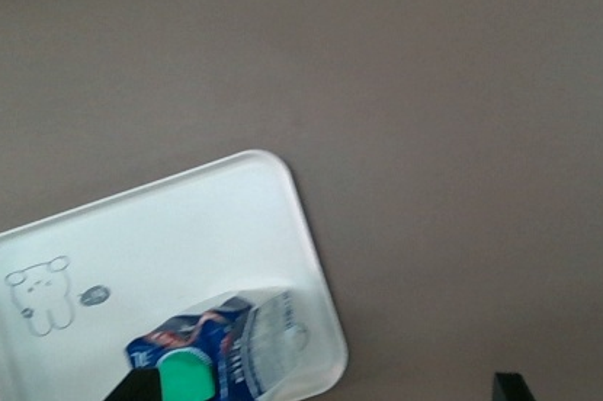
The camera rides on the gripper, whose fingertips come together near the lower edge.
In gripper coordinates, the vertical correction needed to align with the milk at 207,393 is 8 centimeters down.
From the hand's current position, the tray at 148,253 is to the left.
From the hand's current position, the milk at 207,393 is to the left.
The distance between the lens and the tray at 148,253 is 51 centimeters.
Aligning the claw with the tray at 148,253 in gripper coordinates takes 19 centimeters left and 5 centimeters down.
